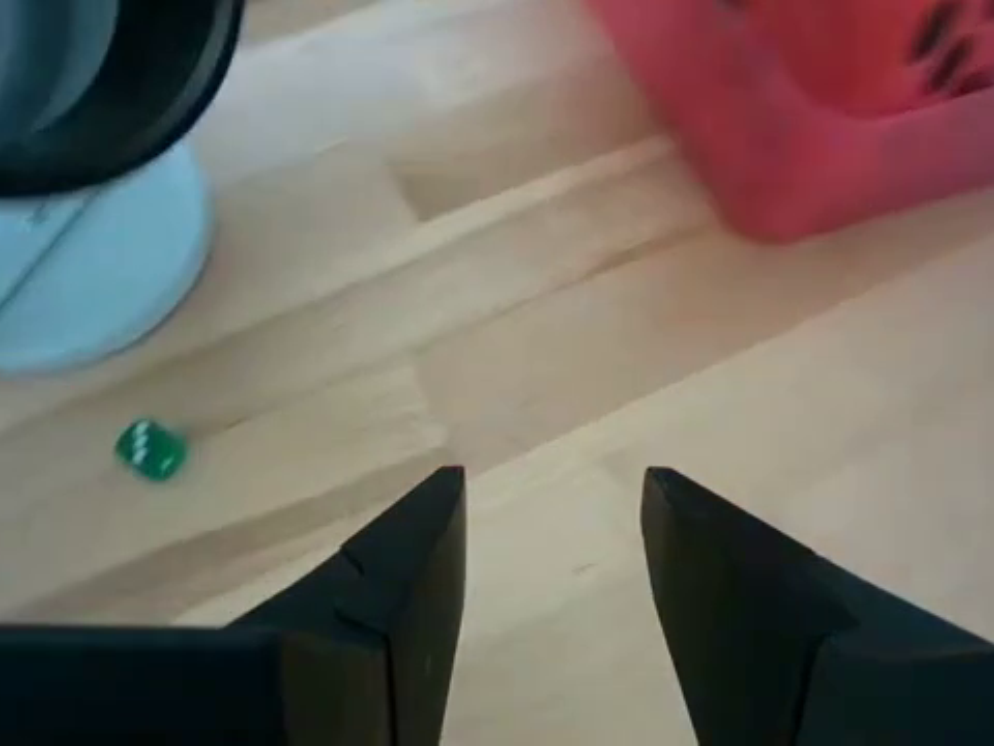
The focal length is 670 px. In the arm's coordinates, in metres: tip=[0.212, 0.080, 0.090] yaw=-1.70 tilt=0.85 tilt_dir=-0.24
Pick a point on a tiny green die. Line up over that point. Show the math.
Tiny green die: pixel (152, 446)
Going straight down, the gripper lands at: (481, 602)
Gap right in the image ≈ -0.101 m
Gap up in the image ≈ 0.043 m
Image right, in the arm's axes = (cos(yaw), sin(yaw)) = (cos(-1.70), sin(-1.70)) = (-0.129, -0.992)
Image up, in the arm's axes = (-sin(yaw), cos(yaw)) = (0.992, -0.129)
Move = gap right × image right + gap up × image up = -0.101 × (-0.129, -0.992) + 0.043 × (0.992, -0.129) = (0.056, 0.095) m
Target = tip + move = (0.212, 0.080) + (0.056, 0.095) = (0.268, 0.175) m
Length of the move = √(0.056² + 0.095²) = 0.110 m
Lined up to begin with (within 0.02 m)? 0.110 ≥ 0.02, so no
